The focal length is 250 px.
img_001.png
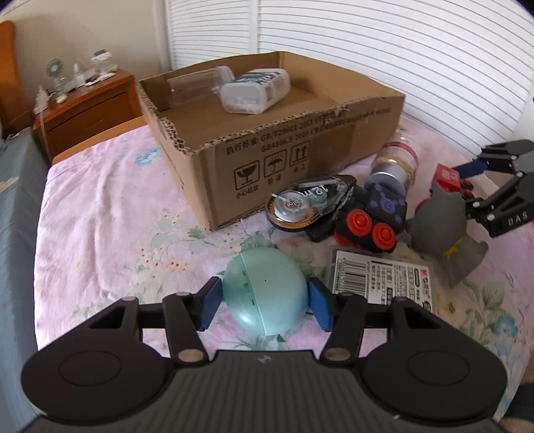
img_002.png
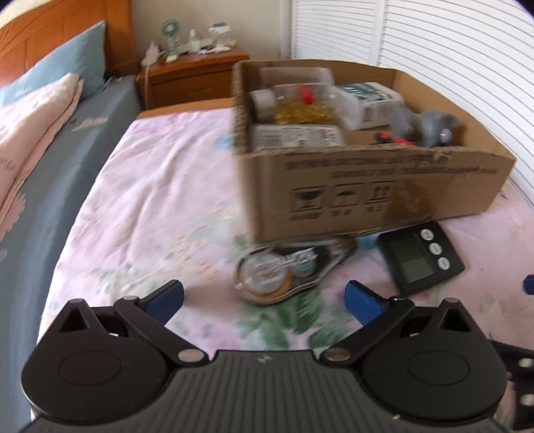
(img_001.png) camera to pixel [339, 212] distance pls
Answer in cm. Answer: 16.9
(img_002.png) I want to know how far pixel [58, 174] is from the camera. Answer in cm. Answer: 40.1
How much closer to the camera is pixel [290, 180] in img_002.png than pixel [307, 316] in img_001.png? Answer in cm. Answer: 2.1
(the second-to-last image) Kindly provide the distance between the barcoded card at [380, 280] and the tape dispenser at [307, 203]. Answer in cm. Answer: 7.8
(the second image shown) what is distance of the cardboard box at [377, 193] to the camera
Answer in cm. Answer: 14.5
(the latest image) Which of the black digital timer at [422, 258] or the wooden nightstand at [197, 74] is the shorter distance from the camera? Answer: black digital timer
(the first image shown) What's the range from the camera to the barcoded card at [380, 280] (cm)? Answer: 15.5
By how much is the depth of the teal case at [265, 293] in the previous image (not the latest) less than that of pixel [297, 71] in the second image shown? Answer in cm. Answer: 13.4
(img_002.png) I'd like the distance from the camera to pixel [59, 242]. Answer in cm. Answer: 30.6
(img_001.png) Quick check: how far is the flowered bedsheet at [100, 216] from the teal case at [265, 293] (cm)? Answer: 17.9
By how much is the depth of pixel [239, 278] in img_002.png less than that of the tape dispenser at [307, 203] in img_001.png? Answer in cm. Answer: 3.4
